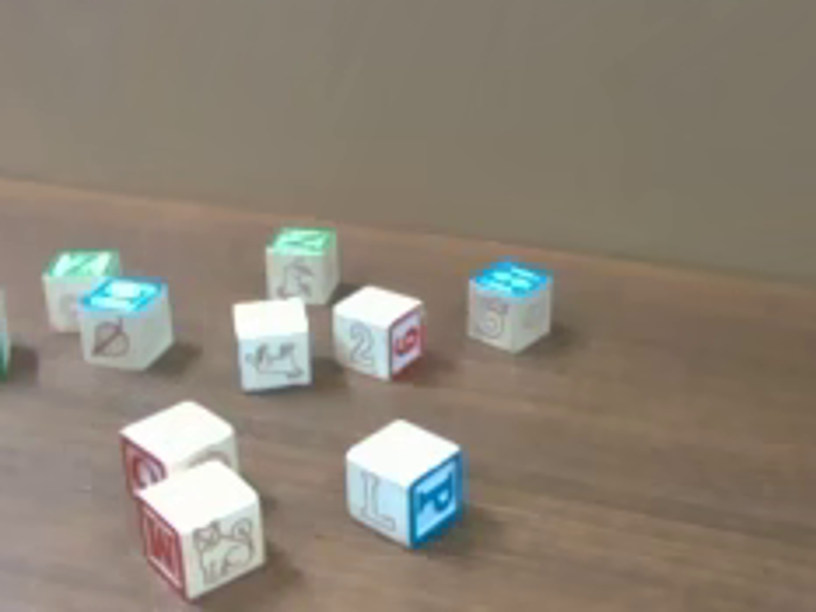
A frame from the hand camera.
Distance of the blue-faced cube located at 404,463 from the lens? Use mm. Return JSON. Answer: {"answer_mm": 399}
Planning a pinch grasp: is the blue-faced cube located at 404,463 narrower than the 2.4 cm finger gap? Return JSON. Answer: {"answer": false}
